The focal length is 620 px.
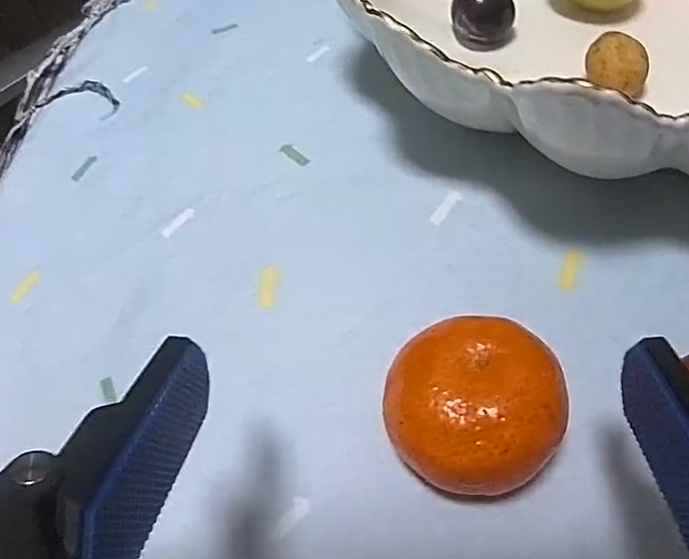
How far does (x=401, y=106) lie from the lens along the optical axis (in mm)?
244

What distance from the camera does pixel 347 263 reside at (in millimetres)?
200

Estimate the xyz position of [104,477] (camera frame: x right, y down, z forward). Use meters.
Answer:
(-0.033, 0.028, 0.077)

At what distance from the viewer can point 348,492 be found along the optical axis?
0.508ft

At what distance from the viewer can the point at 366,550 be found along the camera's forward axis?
0.475ft

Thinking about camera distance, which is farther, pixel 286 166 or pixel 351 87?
pixel 351 87

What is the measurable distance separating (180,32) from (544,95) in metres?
0.24

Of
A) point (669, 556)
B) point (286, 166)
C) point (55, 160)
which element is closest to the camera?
point (669, 556)

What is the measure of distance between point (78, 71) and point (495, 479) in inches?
11.26

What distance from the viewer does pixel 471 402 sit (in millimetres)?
131

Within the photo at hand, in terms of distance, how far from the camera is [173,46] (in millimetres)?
303

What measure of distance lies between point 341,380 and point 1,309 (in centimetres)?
13.2

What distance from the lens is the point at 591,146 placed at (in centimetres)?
15.4

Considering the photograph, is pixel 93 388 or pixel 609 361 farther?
pixel 93 388

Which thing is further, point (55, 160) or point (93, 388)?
point (55, 160)

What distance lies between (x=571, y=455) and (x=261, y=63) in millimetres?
221

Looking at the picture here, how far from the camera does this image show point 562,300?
178mm

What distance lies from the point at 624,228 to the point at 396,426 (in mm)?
107

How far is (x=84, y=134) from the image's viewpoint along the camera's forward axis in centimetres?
26.6

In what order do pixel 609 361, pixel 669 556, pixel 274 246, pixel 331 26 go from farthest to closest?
pixel 331 26
pixel 274 246
pixel 609 361
pixel 669 556

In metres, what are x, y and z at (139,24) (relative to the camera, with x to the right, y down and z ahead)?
(-0.122, -0.142, 0.321)

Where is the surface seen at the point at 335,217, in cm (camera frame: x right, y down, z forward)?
(-0.3, -2.1, 21.3)

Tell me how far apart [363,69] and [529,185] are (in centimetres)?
10.1
